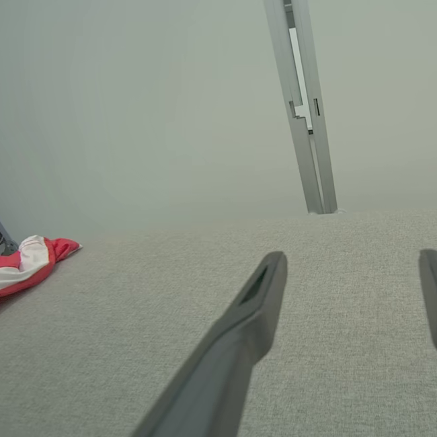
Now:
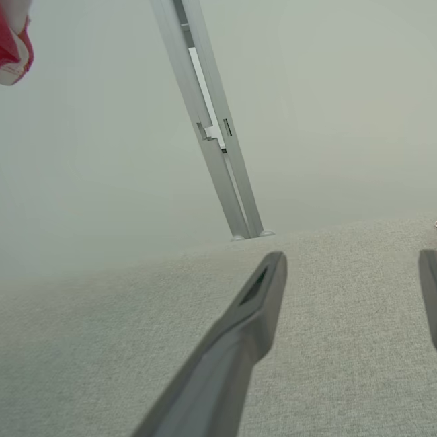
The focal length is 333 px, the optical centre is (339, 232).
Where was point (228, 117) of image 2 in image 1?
[318, 97]
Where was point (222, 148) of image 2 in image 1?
[309, 129]
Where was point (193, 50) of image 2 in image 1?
[293, 30]
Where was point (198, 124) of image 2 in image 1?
[290, 102]
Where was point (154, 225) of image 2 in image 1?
[238, 195]
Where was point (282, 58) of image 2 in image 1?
[376, 40]
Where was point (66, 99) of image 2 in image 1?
[175, 72]
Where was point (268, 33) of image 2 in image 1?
[366, 15]
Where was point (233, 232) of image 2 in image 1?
[309, 208]
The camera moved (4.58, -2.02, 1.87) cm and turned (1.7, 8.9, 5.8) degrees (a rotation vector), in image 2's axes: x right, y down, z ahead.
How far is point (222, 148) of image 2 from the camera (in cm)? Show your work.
In image 1: (309, 129)
Lens distortion: small
Without the rotation = (309, 129) rotated by (-1.7, -8.9, -5.8) degrees = (246, 143)
Shift in x = 246 - 222 = 24 px
Pixels from centre = 246 - 339 = -93 px
Depth = (focal length * move right - pixels from centre * move ahead) / shift = (333 * 4.58 - (-93) * 1.87) / 24 = (1525.14 - (-173.91)) / 24 = 1699.05 / 24 = 70.8 cm
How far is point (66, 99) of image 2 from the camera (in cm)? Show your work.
In image 1: (175, 72)
Lens distortion: too large to triangulate
Depth by eye: about 64.3 cm
